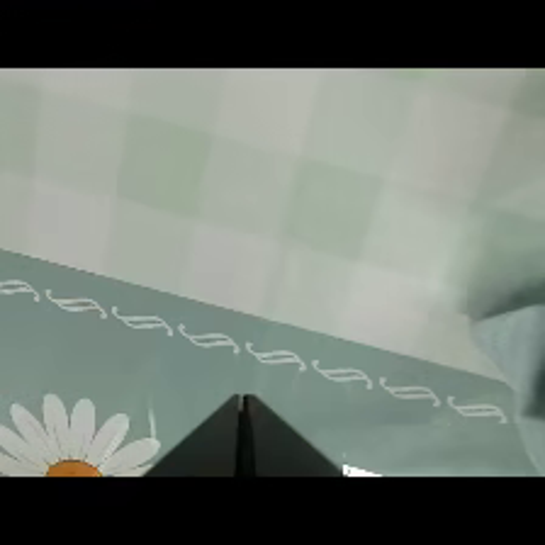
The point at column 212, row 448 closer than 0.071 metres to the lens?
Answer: no
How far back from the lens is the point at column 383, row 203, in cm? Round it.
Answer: around 26 centimetres
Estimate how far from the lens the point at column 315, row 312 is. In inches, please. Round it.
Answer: around 11 inches
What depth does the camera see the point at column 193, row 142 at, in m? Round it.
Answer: around 0.26 metres
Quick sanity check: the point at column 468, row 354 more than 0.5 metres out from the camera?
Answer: no
